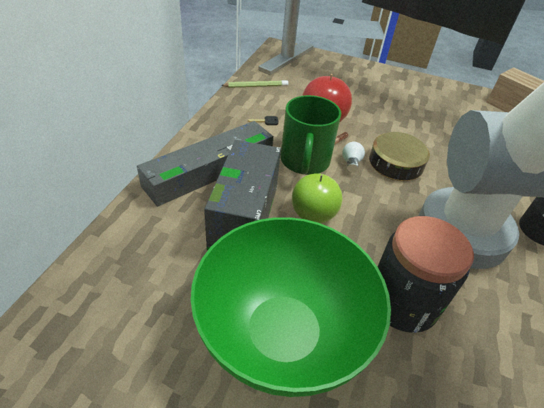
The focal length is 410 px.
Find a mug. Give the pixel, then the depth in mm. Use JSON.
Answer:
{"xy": [309, 134], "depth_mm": 561}

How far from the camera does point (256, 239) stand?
0.455 metres

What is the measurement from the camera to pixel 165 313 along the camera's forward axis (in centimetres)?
44.2

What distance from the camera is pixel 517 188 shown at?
43.6 centimetres

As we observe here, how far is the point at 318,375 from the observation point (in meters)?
0.391

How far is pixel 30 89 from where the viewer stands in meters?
0.661

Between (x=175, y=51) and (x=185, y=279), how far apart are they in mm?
741

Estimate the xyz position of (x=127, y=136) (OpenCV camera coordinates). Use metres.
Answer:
(-0.331, -0.155, 0.950)

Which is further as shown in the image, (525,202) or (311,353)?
(525,202)

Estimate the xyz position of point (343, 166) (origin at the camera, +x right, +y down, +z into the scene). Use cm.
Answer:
(11.0, -5.7, 63.8)

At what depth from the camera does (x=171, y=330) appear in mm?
430

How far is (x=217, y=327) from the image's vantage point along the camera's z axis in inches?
16.05

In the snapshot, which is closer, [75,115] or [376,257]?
[376,257]

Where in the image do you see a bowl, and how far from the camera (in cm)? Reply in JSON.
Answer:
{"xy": [290, 306], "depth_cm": 45.5}

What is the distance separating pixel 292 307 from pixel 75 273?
0.248 meters

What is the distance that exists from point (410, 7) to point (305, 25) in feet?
4.140

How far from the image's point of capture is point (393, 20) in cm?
224.4

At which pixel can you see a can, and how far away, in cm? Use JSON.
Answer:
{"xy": [399, 156], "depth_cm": 61.0}

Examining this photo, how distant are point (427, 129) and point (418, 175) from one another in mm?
148

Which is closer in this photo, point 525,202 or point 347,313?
point 347,313

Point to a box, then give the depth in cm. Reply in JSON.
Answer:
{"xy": [194, 164], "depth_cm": 55.7}
